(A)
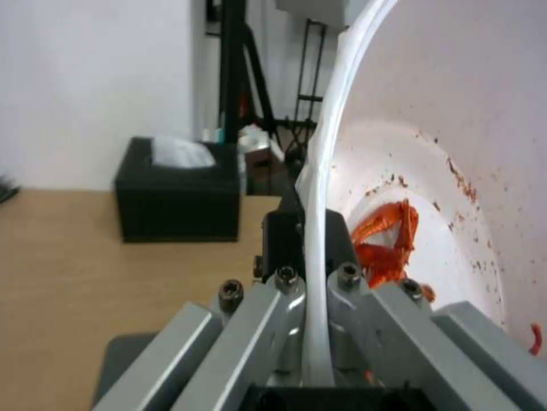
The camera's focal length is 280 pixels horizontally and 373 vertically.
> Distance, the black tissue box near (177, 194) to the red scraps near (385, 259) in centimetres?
34.5 centimeters.
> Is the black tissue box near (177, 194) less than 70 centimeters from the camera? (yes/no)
Yes.
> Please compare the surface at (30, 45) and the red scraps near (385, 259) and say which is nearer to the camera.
The red scraps near (385, 259).
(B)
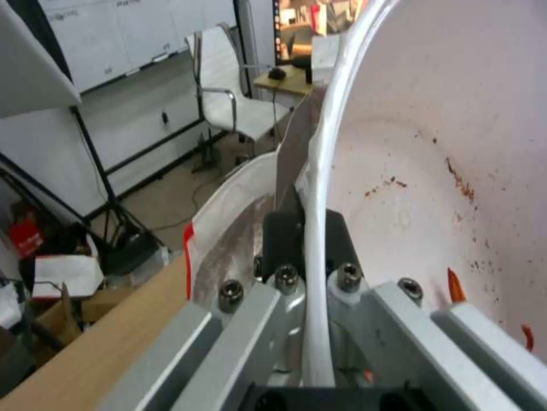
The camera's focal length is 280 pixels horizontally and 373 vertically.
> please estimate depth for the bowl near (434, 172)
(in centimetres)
21.6 centimeters.
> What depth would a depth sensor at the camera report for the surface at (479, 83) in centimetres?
19.3 centimeters.
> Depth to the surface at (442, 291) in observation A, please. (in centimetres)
20.7 centimeters.
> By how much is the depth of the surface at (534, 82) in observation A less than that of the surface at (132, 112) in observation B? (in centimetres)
241.6 centimeters.
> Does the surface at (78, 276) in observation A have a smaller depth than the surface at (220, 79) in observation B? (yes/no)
Yes.
